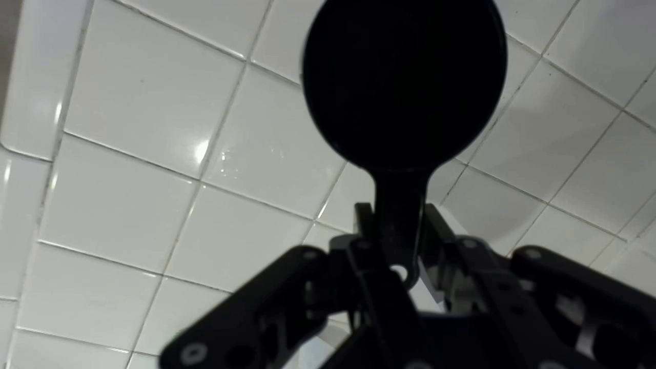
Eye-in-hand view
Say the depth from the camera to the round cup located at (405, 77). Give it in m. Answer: Its depth is about 0.143m.
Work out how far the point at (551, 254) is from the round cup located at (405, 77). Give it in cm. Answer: About 8.0cm, straight-line.
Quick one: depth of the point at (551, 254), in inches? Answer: 4.8in or so.
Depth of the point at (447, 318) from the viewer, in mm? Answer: That's 96mm.
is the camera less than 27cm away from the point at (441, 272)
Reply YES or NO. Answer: YES
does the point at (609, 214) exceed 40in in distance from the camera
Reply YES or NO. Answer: NO
